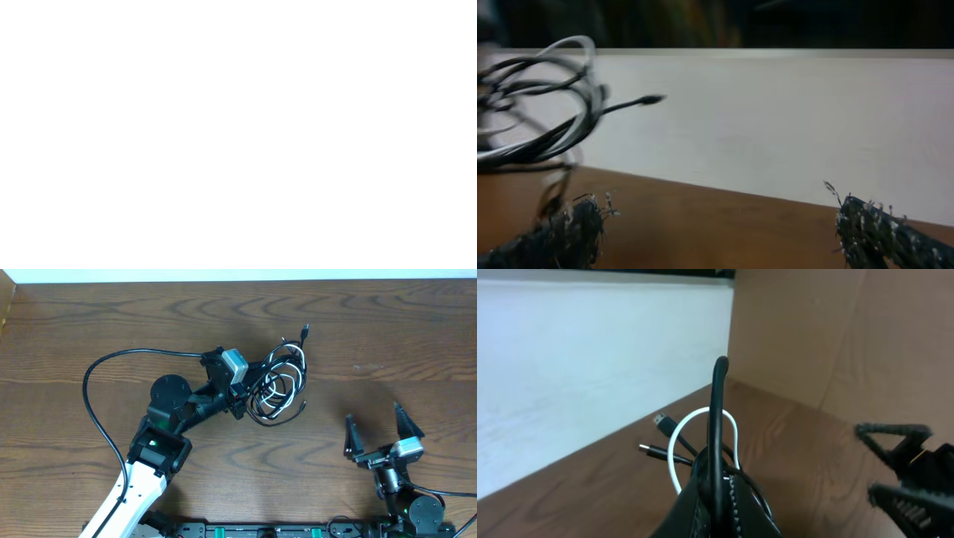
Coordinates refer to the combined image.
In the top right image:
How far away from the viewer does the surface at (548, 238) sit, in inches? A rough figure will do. 3 inches
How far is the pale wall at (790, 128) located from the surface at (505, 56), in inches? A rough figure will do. 38 inches
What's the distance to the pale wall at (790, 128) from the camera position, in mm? 594 millimeters
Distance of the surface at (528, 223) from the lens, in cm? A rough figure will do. 49 centimeters
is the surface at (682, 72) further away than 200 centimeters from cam no
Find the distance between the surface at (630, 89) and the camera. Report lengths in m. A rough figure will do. 0.70 meters
